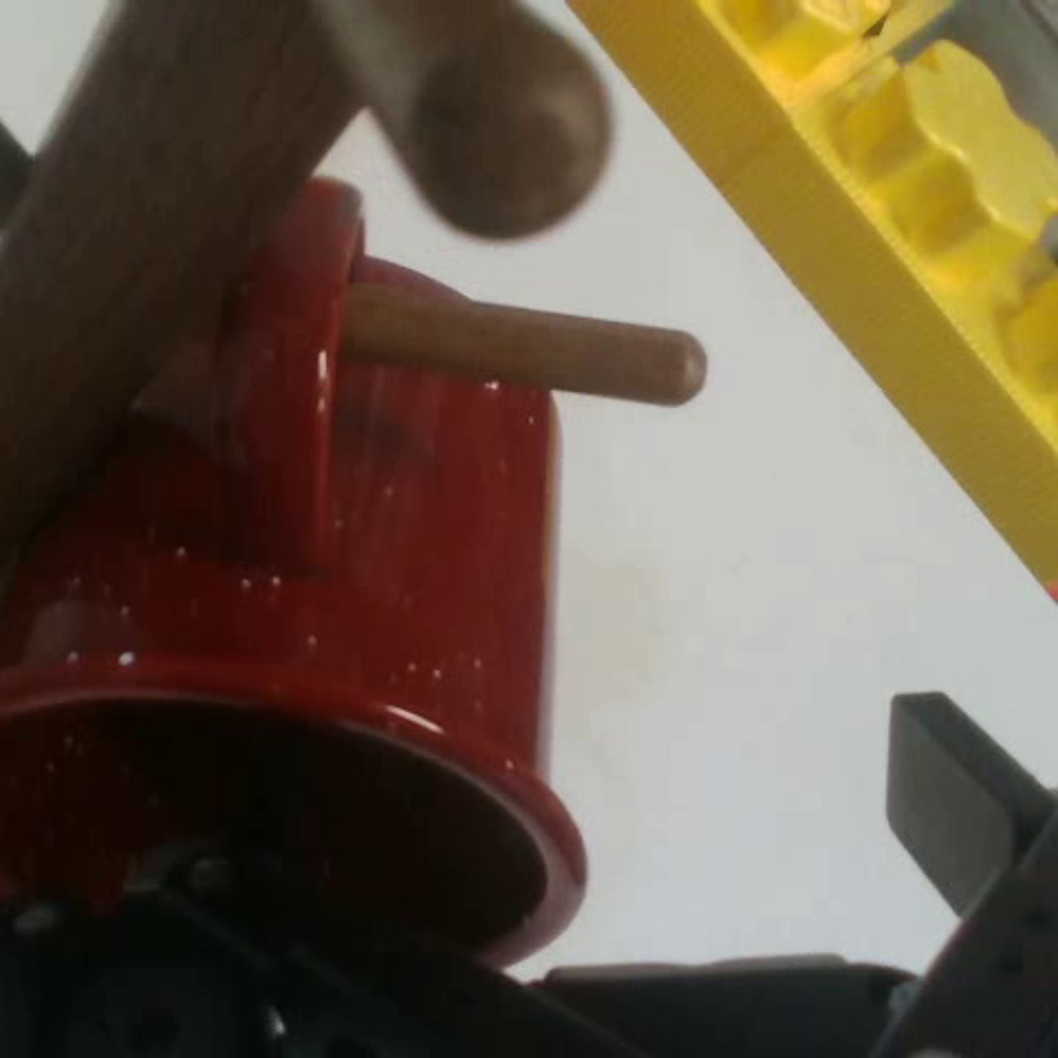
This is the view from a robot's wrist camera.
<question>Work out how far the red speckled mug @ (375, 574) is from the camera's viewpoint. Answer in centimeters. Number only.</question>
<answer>17.3</answer>
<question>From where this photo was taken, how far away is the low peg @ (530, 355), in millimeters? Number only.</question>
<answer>153</answer>
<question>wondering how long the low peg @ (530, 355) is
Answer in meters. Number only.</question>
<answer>0.042</answer>
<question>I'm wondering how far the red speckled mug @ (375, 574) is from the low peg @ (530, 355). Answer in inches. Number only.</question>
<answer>1.5</answer>
